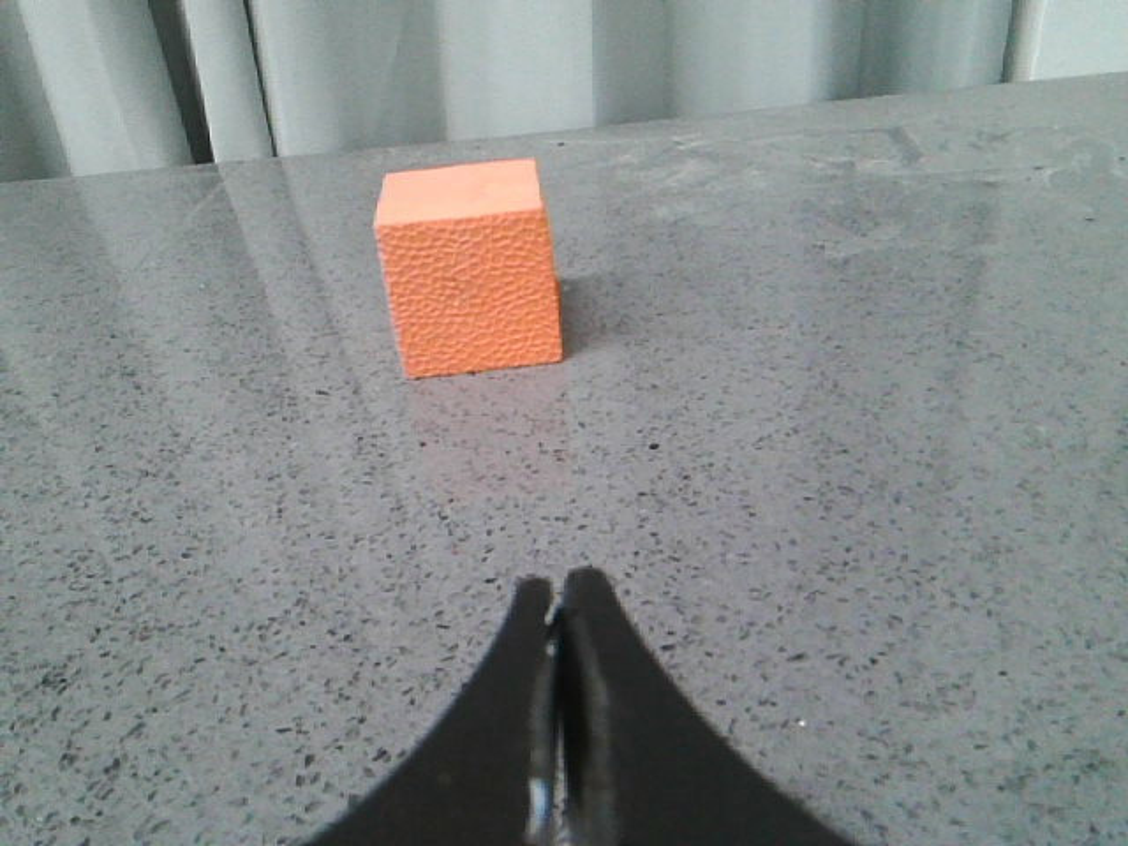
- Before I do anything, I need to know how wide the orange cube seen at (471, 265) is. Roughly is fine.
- Somewhere near 6 cm.
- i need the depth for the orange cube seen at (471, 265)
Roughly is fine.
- It's about 30 cm away.
